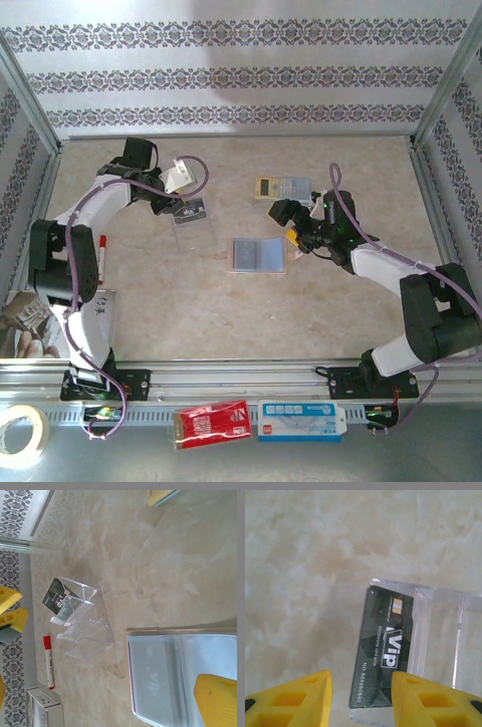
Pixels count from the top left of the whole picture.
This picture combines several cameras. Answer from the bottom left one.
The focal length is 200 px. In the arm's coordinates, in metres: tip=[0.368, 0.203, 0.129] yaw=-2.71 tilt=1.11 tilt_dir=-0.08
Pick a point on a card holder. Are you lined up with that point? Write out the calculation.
Card holder: at (217, 658)
Spot straight below the gripper: (222, 656)
Gap right in the image ≈ -0.003 m
Gap up in the image ≈ -0.002 m
Image right, in the arm's axes = (cos(yaw), sin(yaw)) = (cos(-2.71), sin(-2.71)) = (-0.908, -0.418)
Image up, in the arm's axes = (-sin(yaw), cos(yaw)) = (0.418, -0.908)
Move = gap right * image right + gap up * image up = -0.003 * (-0.908, -0.418) + (-0.002) * (0.418, -0.908) = (0.002, 0.003) m
New position = tip + move = (0.368, 0.203) + (0.002, 0.003) = (0.370, 0.206) m
Distance to move = sqrt(0.002^2 + 0.003^2) = 0.004 m
Lined up (within 0.02 m)? 0.004 < 0.02, so yes
